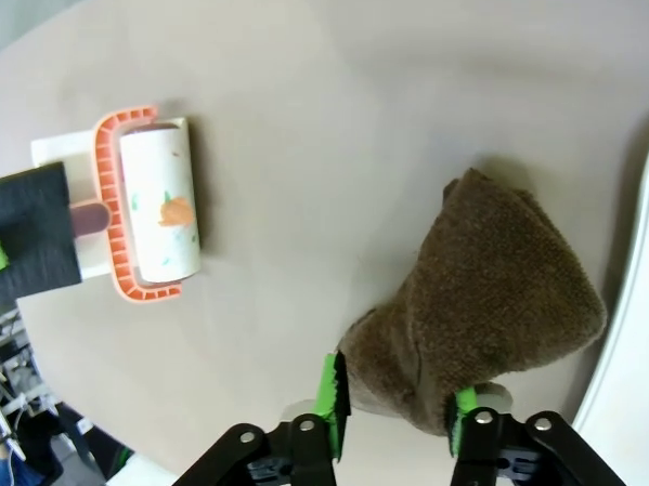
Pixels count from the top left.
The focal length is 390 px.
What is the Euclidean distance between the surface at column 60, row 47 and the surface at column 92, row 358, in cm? roughly 37.9 cm
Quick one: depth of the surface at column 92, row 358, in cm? roughly 43.5 cm
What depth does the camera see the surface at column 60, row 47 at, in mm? roughly 312 mm
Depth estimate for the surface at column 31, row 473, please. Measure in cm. roughly 156.0 cm
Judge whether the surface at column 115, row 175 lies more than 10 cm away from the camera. yes
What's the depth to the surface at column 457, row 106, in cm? roughly 19.8 cm
